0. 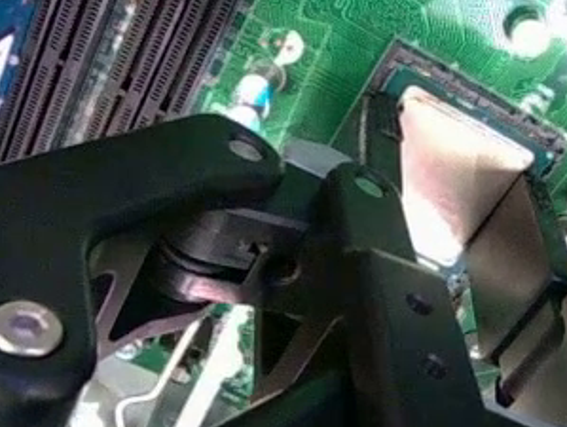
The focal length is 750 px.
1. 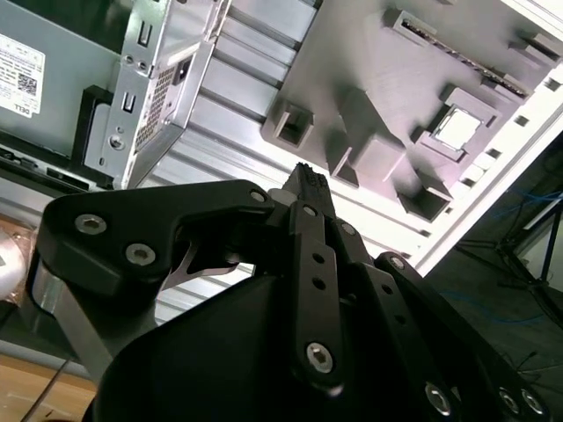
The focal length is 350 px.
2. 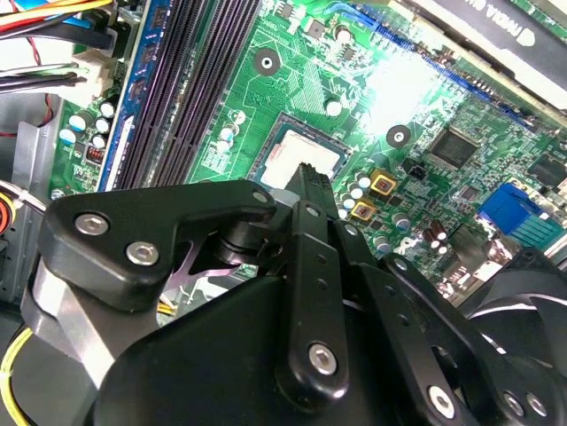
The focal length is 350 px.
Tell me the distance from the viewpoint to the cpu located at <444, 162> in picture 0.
5.9 inches
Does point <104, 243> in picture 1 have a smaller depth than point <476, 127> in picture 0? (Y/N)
Y
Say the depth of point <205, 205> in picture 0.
4.0 inches
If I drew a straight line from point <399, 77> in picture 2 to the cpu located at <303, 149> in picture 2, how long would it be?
2.2 inches
